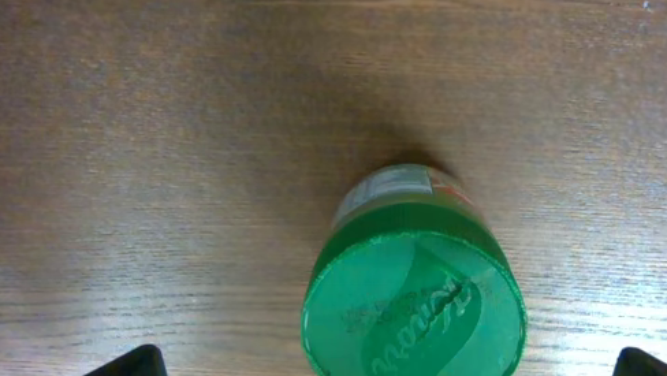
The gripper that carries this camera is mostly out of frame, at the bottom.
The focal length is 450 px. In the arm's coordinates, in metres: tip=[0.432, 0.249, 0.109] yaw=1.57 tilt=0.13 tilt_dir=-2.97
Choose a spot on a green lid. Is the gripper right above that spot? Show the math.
Green lid: pixel (416, 312)
Where the gripper would land: (386, 303)
Gap right in the picture ~ 0.008 m
Gap up in the picture ~ -0.002 m
Picture right, in the arm's axes = (cos(yaw), sin(yaw)) = (cos(1.57), sin(1.57)) = (0.001, 1.000)
Picture up, in the arm's axes = (-sin(yaw), cos(yaw)) = (-1.000, 0.001)
Move = gap right * picture right + gap up * picture up = 0.008 * (0.001, 1.000) + (-0.002) * (-1.000, 0.001) = (0.002, 0.008) m
Target = tip + move = (0.432, 0.249) + (0.002, 0.008) = (0.434, 0.257) m
Distance to move = sqrt(0.002**2 + 0.008**2) = 0.008 m
Lined up (within 0.02 m)? 0.008 < 0.02, so yes
